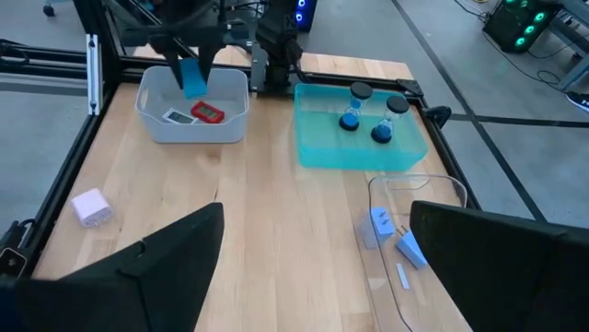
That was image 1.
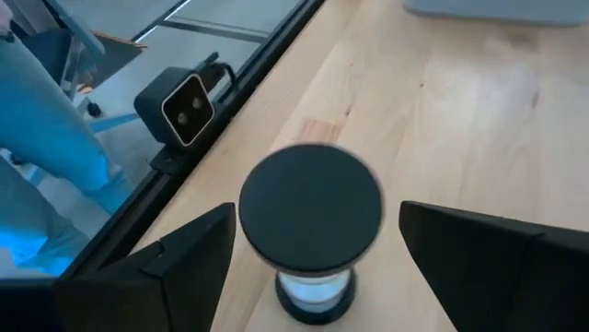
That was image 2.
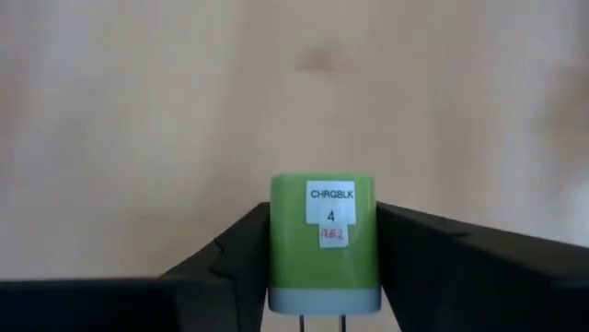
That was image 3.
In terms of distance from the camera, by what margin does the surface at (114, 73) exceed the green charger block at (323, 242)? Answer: around 75 mm
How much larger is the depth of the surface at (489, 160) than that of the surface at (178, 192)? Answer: around 44 mm
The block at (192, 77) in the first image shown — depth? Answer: around 475 mm
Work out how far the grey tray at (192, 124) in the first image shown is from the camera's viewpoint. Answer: around 540 mm
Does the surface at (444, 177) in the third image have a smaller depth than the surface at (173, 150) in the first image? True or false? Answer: true
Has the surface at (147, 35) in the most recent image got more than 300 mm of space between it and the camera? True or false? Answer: false
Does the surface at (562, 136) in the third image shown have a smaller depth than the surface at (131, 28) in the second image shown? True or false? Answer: true
